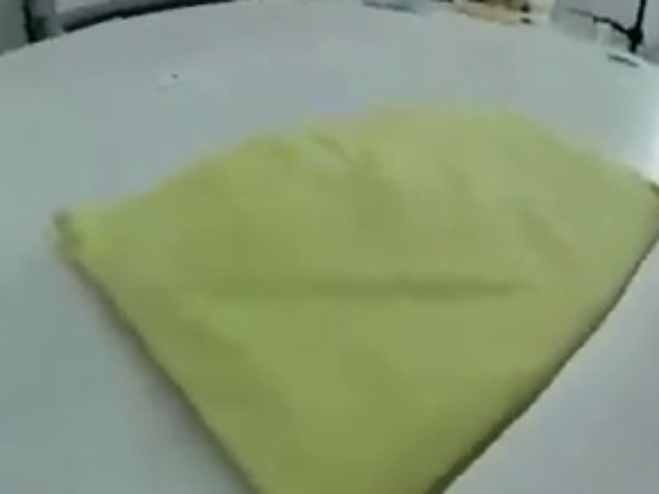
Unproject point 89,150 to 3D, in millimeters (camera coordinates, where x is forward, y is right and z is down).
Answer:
(313, -171, -78)

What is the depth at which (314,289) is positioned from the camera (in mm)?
188

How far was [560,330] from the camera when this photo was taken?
185mm

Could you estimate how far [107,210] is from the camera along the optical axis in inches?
9.36

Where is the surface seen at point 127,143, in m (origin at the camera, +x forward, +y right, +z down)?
(0.320, -0.143, -0.080)

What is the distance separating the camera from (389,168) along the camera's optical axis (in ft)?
0.924

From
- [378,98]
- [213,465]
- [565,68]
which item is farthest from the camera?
[565,68]

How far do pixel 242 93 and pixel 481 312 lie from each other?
313mm

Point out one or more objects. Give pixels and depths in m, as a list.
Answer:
- pale yellow garment (362, 294): 0.187 m

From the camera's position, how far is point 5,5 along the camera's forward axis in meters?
1.777

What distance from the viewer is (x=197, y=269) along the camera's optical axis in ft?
0.648

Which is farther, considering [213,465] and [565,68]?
[565,68]

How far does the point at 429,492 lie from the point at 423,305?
7.7cm

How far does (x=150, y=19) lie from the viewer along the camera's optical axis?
2.780 feet

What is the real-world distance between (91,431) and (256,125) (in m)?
0.260

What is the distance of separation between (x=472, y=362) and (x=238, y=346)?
0.274 ft

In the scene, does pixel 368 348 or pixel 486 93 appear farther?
pixel 486 93

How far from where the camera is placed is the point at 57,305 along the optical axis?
0.184 metres
